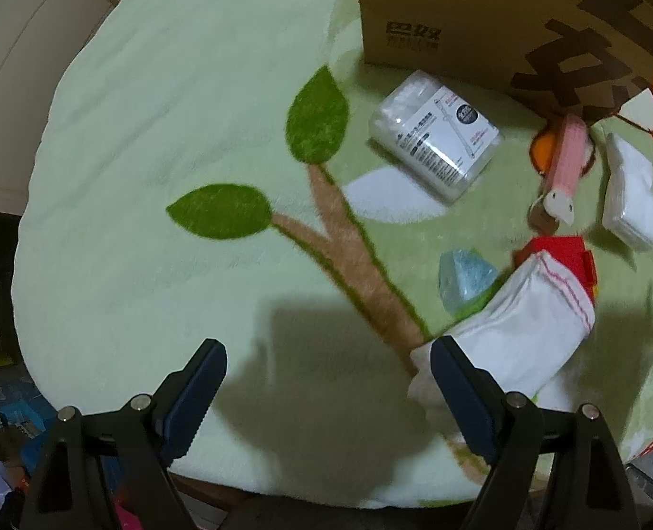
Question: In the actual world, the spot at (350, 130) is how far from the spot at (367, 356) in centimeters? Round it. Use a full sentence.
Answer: The segment joining the spot at (350, 130) and the spot at (367, 356) has a length of 16 centimeters.

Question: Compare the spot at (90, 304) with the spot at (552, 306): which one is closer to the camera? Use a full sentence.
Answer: Looking at the spot at (90, 304) and the spot at (552, 306), what sits nearer the lens is the spot at (552, 306).

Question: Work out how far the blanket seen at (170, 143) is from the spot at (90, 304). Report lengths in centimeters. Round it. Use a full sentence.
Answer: A string stretched from the blanket seen at (170, 143) to the spot at (90, 304) would measure 19 centimeters.

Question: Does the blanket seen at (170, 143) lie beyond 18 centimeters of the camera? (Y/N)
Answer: Y

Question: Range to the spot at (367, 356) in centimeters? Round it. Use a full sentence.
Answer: The camera is separated from the spot at (367, 356) by 19 centimeters.

